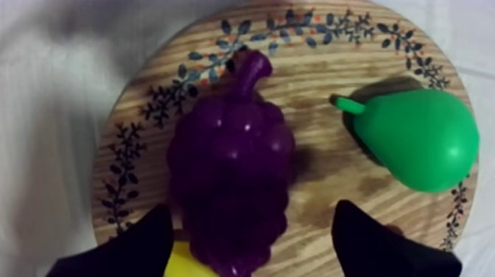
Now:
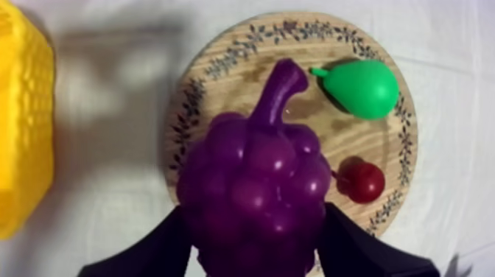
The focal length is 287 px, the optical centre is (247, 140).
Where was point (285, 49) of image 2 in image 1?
[288, 64]
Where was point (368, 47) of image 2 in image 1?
[429, 59]
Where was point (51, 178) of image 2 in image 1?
out of view
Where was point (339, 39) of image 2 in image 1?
[385, 45]
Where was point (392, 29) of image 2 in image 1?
[460, 27]
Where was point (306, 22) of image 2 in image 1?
[330, 14]
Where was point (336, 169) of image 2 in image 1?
hidden
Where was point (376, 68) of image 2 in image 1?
[451, 112]
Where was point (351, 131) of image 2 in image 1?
[389, 192]
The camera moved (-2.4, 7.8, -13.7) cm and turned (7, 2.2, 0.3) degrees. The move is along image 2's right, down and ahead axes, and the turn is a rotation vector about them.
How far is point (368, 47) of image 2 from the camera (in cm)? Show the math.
Same point in image 1: (429, 59)
Lens distortion: too large to triangulate
Depth by eye ≈ 32.2 cm
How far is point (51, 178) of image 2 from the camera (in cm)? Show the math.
Same point in image 1: out of view, so can't triangulate
Depth by eye ≈ 28.8 cm
